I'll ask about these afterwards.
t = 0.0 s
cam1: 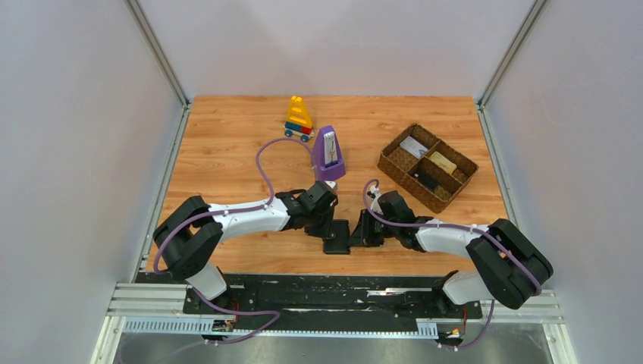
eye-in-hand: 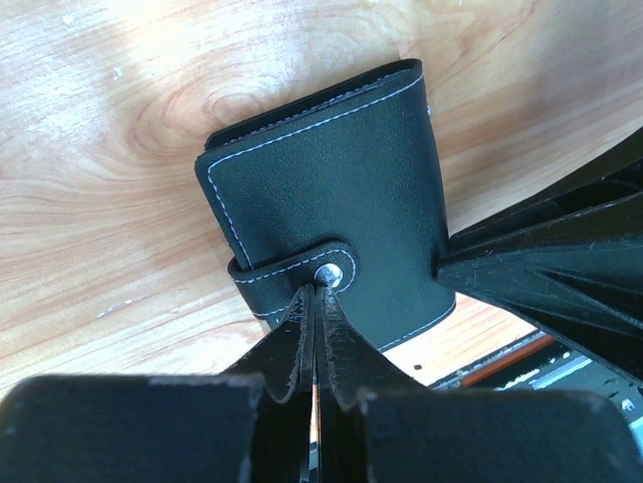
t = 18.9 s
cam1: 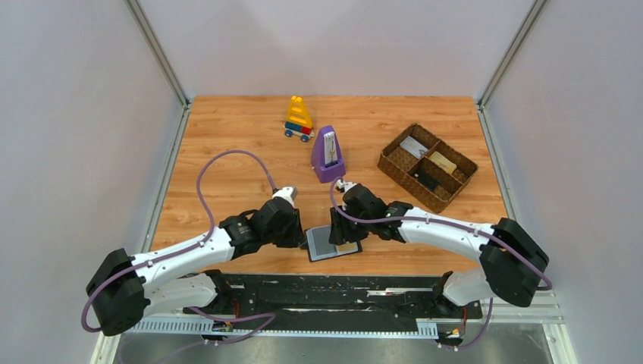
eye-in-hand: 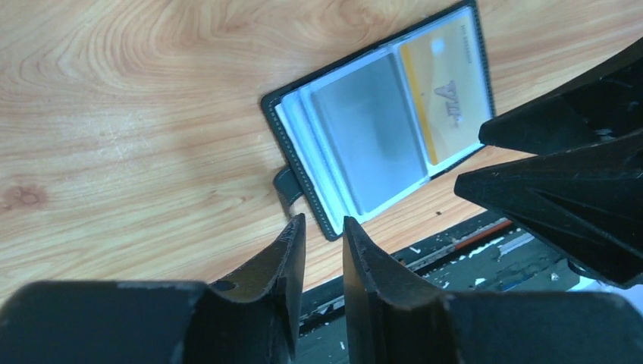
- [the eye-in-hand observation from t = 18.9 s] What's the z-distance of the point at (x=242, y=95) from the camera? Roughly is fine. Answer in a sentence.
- The camera sees the point at (x=242, y=95) at a depth of 7 inches.
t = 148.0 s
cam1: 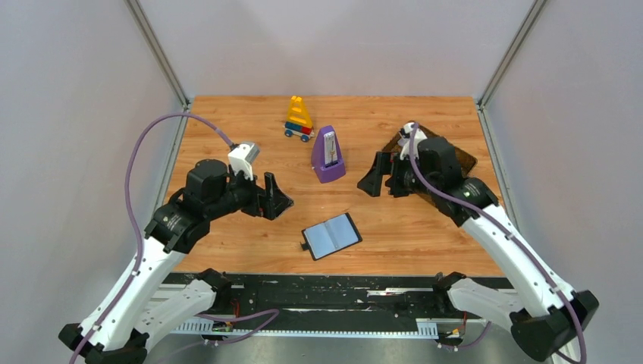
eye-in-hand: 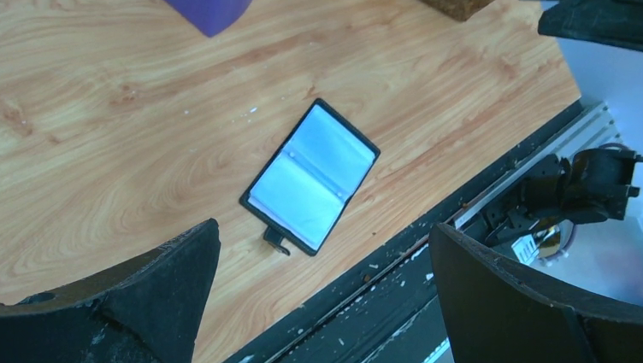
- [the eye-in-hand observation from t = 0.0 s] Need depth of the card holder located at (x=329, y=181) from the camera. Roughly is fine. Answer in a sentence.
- The camera depth at the card holder located at (x=329, y=181) is 5 inches.
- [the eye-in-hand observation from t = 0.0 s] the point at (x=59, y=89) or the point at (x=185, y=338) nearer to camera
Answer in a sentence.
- The nearer to the camera, of the point at (x=59, y=89) and the point at (x=185, y=338), is the point at (x=59, y=89).
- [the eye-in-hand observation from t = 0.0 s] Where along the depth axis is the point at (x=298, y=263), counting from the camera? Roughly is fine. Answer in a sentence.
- Measured from the camera, the point at (x=298, y=263) is 6 inches away.
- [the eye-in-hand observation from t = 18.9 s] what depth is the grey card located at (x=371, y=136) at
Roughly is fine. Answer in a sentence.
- The depth of the grey card located at (x=371, y=136) is 8 inches.
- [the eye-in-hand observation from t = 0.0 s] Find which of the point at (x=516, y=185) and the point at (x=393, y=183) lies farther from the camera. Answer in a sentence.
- Seen from the camera, of the point at (x=516, y=185) and the point at (x=393, y=183) the further one is the point at (x=516, y=185).
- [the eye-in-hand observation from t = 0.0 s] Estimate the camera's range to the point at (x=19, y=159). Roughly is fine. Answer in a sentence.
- The distance between the lens and the point at (x=19, y=159) is 5 inches.
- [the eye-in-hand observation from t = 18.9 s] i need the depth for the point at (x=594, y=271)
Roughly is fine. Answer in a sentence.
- The point at (x=594, y=271) has a depth from the camera of 5 inches.
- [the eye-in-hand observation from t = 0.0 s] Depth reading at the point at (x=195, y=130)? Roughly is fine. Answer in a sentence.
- Looking through the camera, the point at (x=195, y=130) is about 5 inches away.
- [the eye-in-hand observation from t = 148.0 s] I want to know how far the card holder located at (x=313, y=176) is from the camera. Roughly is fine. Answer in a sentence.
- The camera sees the card holder located at (x=313, y=176) at a depth of 16 inches.
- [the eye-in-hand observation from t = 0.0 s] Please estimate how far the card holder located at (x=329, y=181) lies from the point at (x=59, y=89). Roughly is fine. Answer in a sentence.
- The Euclidean distance from the card holder located at (x=329, y=181) to the point at (x=59, y=89) measures 3 inches.
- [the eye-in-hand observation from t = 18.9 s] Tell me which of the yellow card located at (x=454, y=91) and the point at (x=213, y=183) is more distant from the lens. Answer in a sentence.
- As for the yellow card located at (x=454, y=91) and the point at (x=213, y=183), the farther away is the yellow card located at (x=454, y=91).
